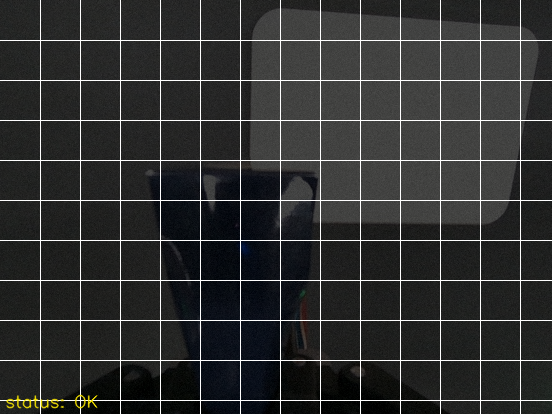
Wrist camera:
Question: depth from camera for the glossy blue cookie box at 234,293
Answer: 3.2 in

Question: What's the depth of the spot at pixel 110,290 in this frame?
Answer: 17.3 in

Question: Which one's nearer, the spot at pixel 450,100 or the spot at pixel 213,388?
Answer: The spot at pixel 213,388

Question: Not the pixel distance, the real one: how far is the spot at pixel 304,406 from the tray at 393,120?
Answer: 16.1 in

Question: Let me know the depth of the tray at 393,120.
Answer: 17.2 in

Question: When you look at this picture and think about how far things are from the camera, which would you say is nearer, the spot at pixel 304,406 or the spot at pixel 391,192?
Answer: The spot at pixel 304,406

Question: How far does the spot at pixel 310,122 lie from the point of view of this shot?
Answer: 16.9 in

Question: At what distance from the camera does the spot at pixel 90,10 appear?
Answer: 14.0 in

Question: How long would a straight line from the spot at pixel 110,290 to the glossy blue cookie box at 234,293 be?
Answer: 16.5 in

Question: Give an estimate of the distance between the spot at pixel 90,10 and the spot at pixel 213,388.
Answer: 15.7 in

